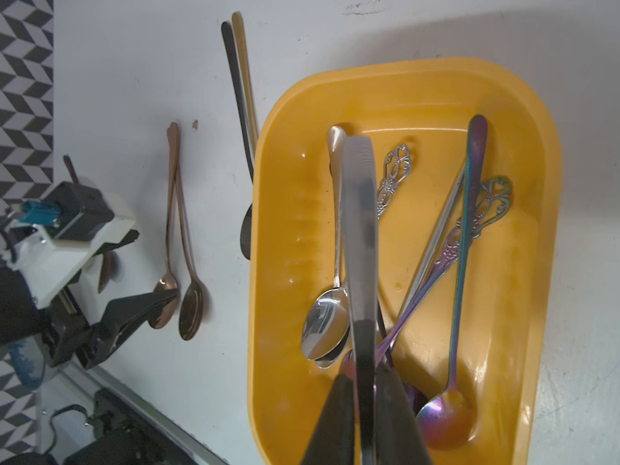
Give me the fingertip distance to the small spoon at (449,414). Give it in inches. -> 5.3
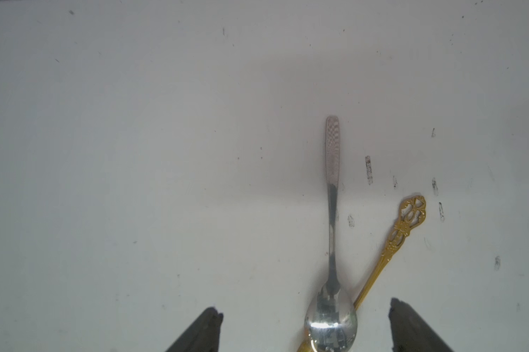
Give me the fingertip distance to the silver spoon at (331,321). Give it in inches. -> 4.1
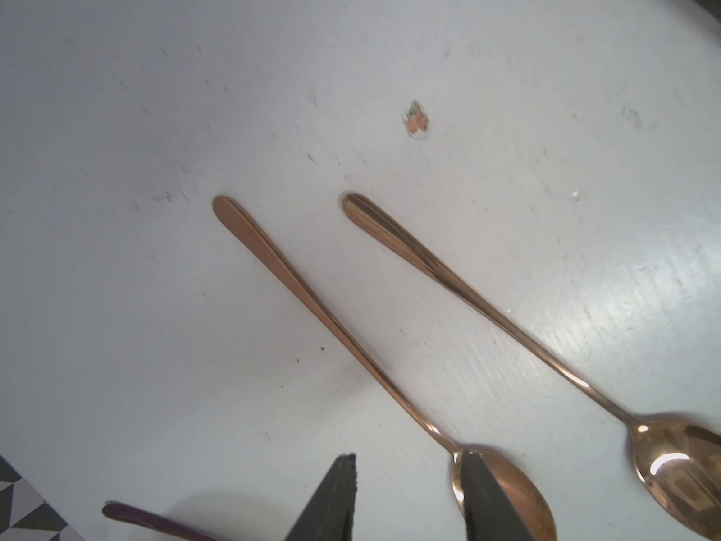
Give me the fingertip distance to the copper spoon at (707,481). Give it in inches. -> 5.1
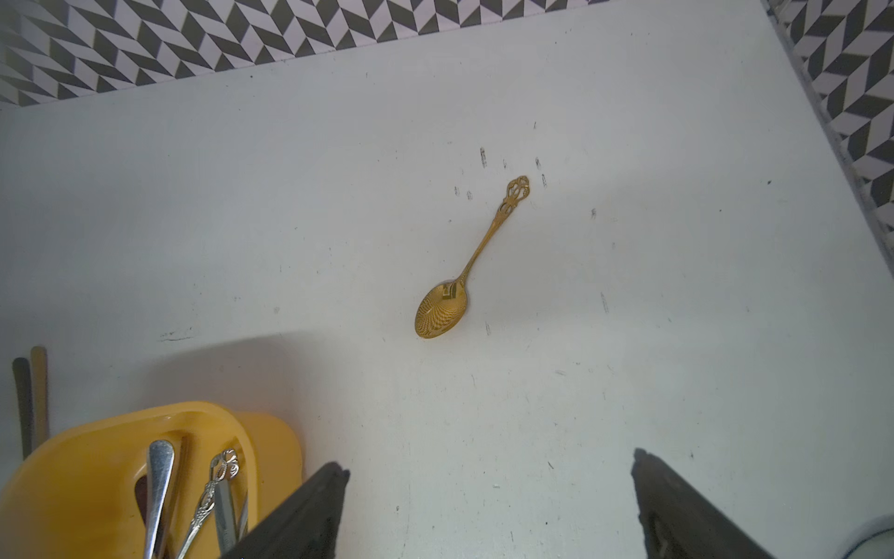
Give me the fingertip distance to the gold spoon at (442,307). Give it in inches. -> 6.8
